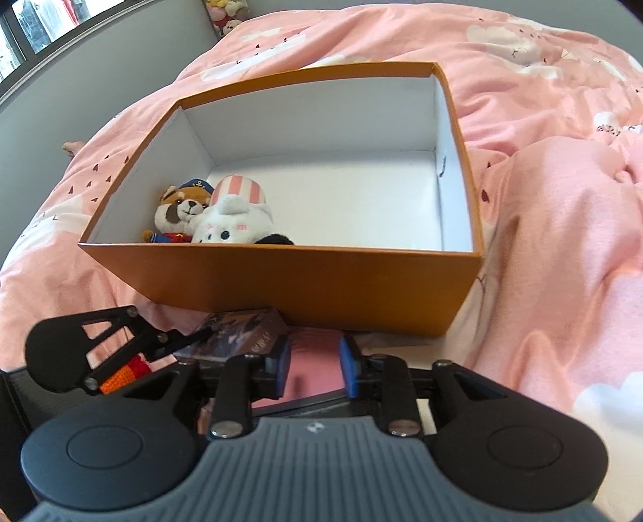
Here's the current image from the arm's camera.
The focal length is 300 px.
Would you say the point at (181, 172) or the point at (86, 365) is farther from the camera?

I think the point at (181, 172).

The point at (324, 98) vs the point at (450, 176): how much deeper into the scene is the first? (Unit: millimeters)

About 61 millimetres.

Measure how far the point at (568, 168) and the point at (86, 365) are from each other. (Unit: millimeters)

About 344 millimetres apart.

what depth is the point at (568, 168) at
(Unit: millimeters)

153 millimetres or so.

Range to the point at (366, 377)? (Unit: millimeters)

Depth: 84 millimetres.

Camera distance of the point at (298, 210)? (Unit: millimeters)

Somewhere near 304 millimetres.

